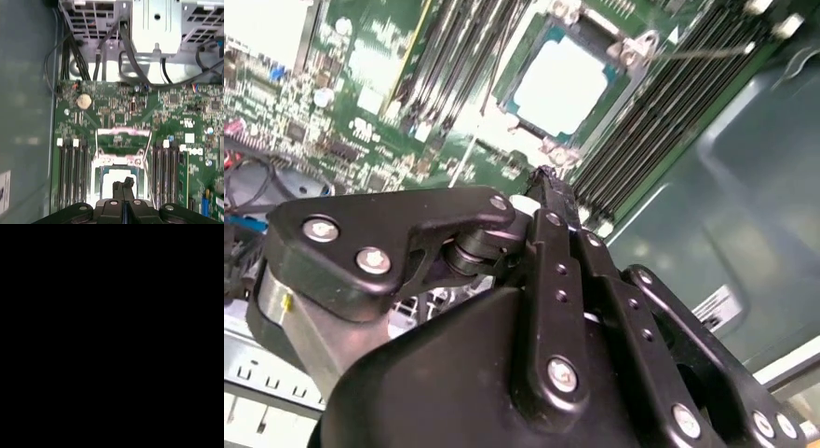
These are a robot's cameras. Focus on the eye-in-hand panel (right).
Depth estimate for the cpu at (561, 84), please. 21.1 cm
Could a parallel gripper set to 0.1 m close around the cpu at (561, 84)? yes
